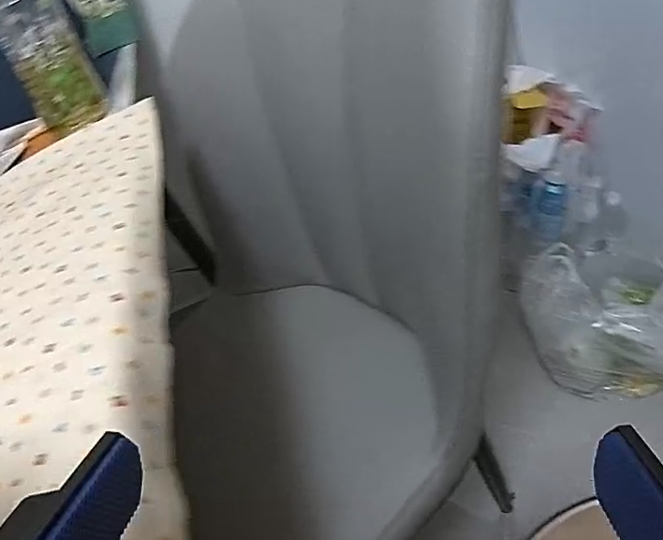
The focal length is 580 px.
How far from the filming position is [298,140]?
0.643m

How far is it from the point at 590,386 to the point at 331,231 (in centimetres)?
59.7

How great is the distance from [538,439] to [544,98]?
0.664 m

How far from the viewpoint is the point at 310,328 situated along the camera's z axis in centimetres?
70.2

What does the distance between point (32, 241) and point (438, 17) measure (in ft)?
1.251

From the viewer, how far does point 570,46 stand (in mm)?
972

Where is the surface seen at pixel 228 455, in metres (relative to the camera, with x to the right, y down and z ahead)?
(-0.115, 0.202, 0.601)

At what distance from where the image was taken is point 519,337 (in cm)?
112.0

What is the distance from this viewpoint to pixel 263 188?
2.293 ft

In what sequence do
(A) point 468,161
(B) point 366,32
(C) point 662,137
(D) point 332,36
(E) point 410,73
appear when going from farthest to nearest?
1. (C) point 662,137
2. (D) point 332,36
3. (B) point 366,32
4. (E) point 410,73
5. (A) point 468,161

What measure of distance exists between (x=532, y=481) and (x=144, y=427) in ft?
2.620

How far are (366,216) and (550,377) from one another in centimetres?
59.9

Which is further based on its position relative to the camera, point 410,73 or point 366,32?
point 366,32

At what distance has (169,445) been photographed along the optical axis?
1.011 feet

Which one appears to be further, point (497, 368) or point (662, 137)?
point (497, 368)

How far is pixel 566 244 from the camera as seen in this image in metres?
0.951

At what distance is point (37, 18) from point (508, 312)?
1.018 metres

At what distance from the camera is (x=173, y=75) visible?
26.09 inches

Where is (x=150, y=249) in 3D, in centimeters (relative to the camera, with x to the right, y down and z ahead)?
(-13.7, -1.5, 42.0)

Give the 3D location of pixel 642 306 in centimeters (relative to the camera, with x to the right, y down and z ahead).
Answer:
(50.8, 6.0, 84.3)

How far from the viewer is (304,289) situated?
0.760 m

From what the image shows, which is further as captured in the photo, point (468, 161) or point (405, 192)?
point (405, 192)

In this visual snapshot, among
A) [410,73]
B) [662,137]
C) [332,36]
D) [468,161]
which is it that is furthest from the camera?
[662,137]
